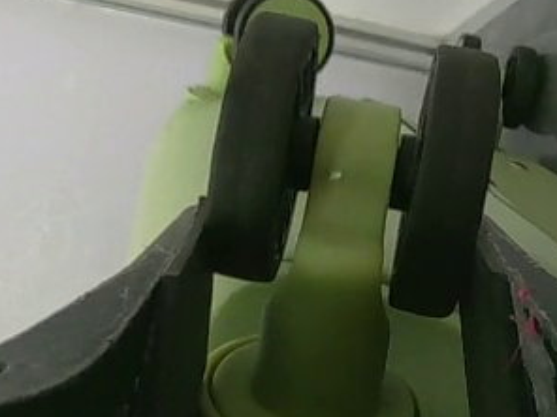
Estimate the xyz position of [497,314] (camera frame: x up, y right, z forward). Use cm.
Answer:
(-1.5, 3.0, 10.2)

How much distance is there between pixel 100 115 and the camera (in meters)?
0.624

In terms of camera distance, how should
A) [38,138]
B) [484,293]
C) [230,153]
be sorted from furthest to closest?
[38,138]
[230,153]
[484,293]

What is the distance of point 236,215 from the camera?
0.130 metres

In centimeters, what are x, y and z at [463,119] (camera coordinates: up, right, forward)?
(1.6, 3.4, 13.2)

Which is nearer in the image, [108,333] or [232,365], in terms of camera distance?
[108,333]

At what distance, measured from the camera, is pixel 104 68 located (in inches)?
24.72

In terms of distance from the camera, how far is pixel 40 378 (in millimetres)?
73

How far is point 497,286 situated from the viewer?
0.102 metres

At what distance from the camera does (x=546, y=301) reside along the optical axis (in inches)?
3.72

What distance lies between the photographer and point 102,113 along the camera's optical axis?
24.59 inches

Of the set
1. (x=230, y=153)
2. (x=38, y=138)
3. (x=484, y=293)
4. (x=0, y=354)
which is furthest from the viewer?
(x=38, y=138)

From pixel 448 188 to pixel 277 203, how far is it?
3.1 cm

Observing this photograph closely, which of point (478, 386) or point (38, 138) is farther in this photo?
point (38, 138)

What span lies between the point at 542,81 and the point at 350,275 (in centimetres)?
35.7

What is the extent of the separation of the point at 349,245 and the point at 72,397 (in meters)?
0.078

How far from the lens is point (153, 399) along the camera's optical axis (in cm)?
9.0

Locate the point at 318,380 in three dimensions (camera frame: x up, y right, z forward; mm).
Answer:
(-32, 8, 141)

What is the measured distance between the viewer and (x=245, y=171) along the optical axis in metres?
0.130

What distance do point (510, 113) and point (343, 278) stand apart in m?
0.362

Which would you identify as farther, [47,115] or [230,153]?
[47,115]

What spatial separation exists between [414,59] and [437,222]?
1.846ft

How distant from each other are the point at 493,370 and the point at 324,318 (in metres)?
0.041
